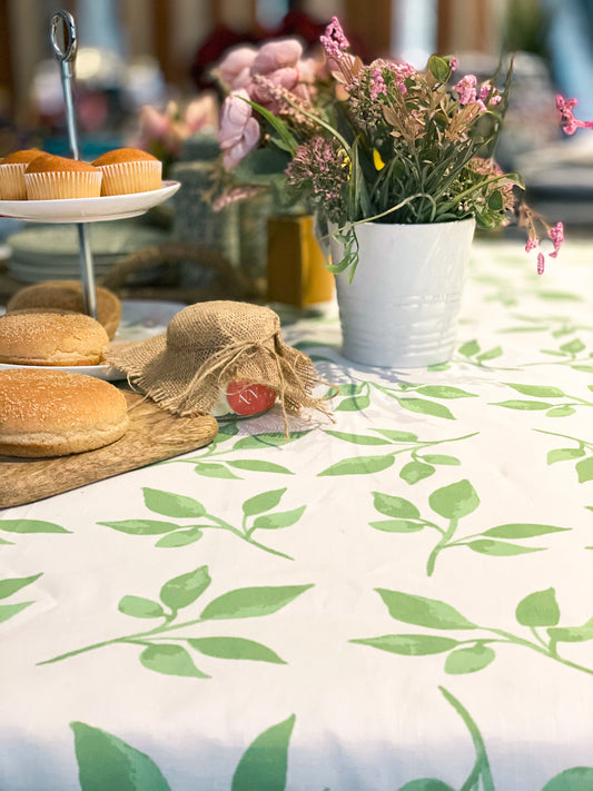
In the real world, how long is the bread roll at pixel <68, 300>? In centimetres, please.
roughly 9.9cm
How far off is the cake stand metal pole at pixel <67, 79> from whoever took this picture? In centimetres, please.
roughly 110.0cm
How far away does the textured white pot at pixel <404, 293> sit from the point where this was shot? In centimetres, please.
roughly 105.4cm
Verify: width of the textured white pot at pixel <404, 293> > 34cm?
no
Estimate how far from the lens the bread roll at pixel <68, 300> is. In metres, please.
roughly 1.125m
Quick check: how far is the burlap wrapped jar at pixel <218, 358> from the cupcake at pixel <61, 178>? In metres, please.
roughly 0.208m
